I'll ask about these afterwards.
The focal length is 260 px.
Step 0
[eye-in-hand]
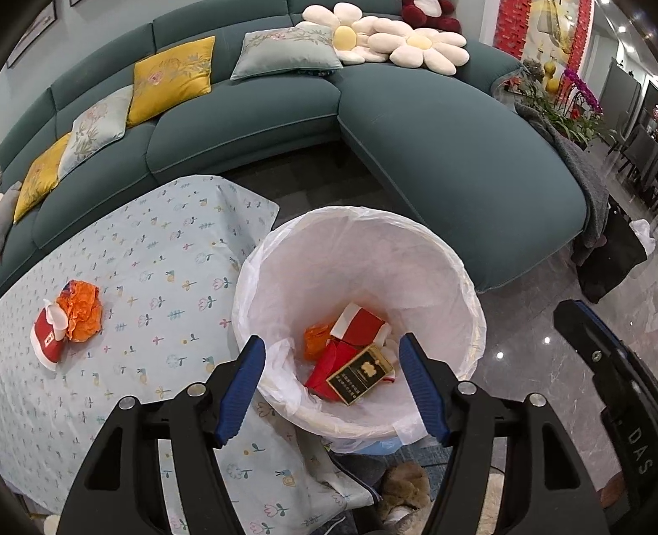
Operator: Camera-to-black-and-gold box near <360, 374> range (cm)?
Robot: It's roughly 36.0 cm from the lens.
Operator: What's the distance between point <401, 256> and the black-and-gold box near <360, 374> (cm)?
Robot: 18.1 cm
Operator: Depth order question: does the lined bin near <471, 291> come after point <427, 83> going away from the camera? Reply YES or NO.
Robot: NO
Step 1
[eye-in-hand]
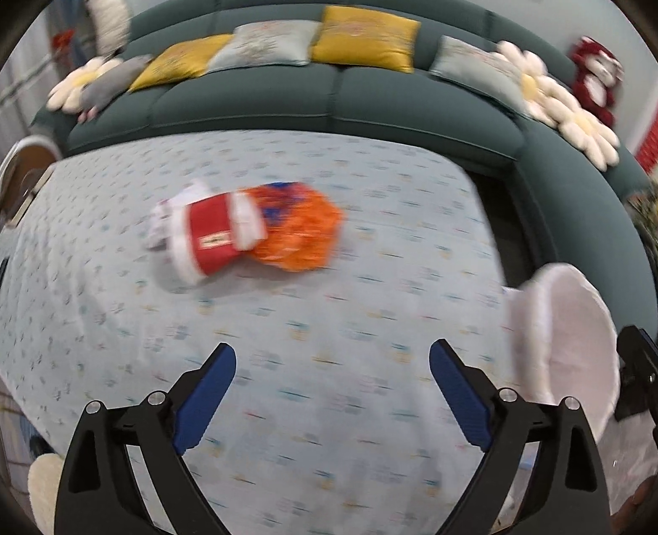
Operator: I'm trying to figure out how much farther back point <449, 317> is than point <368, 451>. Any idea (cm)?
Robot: My estimate is 6.6 cm.
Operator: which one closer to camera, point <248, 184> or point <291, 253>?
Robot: It looks like point <291, 253> is nearer.
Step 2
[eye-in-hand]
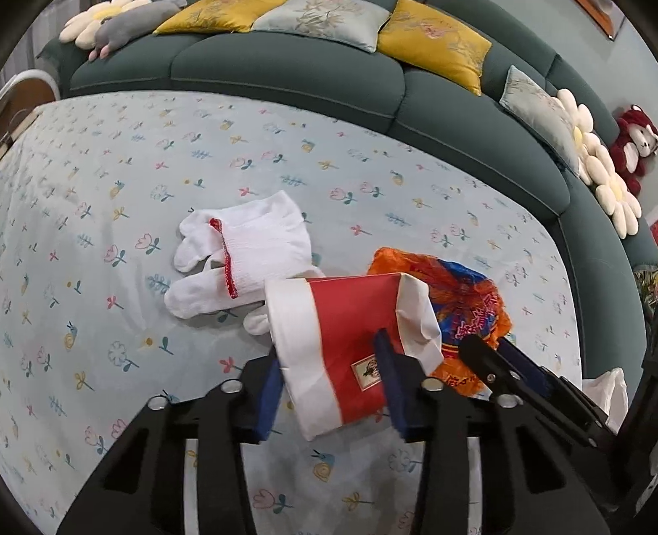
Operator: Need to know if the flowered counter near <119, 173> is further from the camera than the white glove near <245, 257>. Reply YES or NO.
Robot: YES
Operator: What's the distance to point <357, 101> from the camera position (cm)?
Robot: That's 56.0 cm.
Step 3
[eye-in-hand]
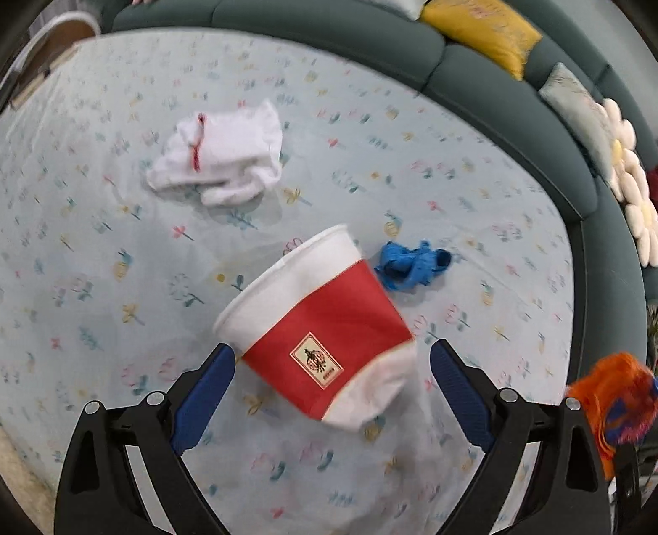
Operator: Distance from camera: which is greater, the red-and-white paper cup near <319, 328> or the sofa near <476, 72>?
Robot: It would be the sofa.
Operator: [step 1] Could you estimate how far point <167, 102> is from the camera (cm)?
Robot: That's 67.7 cm.
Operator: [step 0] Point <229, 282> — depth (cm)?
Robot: The depth is 28.8 cm.
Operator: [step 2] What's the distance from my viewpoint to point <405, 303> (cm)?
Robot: It's about 12.0 cm away.
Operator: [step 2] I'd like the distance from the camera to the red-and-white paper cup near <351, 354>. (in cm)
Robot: 10.9 cm, roughly.
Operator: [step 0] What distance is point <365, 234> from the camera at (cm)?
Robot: Estimated at 32.3 cm.
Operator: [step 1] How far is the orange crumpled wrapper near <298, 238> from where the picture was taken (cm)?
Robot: 23.5 cm or so.
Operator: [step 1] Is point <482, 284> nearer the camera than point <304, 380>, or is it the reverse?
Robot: That would be point <304, 380>.
